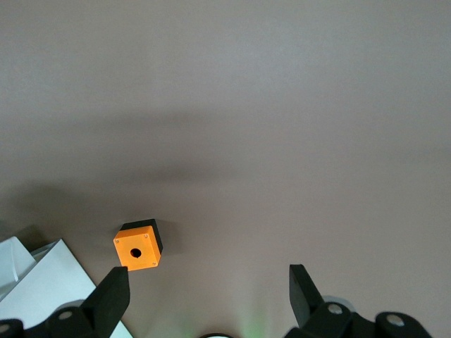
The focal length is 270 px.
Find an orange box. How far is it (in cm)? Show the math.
Location: (138, 244)
Edges: (134, 222), (142, 268)
Apparent size = √((142 - 134)² + (268 - 222)²) = 47 px
Actual size ≈ 9.8 cm
Distance = focal length · actual size / apparent size = 270 · 9.8 / 47 = 56.3 cm
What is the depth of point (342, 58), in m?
0.506
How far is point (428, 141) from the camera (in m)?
0.563
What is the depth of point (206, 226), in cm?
60.5
